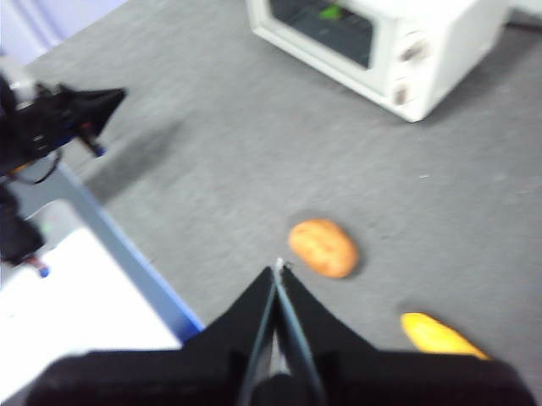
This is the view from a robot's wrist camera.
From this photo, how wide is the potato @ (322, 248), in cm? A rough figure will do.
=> 6 cm
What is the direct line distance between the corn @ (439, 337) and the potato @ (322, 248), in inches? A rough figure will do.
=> 6 in
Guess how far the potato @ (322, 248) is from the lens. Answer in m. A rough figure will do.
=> 0.47 m
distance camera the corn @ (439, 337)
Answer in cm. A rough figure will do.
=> 43 cm
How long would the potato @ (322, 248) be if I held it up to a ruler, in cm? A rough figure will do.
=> 9 cm
